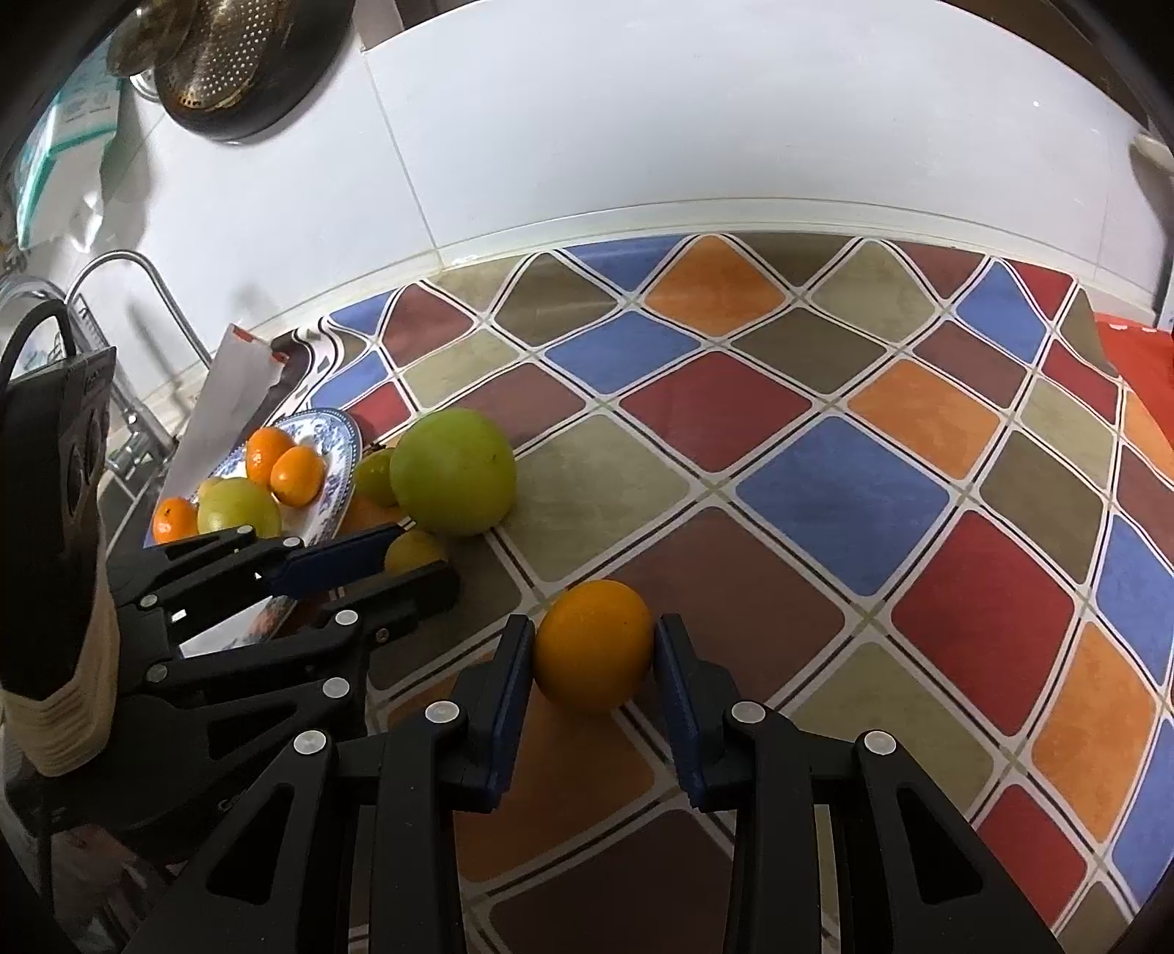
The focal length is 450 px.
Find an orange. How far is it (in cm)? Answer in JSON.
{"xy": [593, 643], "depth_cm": 10.9}
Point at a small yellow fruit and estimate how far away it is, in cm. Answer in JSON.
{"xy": [413, 548], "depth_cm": 15.9}
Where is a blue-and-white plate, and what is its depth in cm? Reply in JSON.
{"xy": [323, 428], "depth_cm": 25.6}
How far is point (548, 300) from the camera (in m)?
0.290
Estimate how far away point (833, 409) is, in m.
0.187
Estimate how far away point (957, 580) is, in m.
0.122
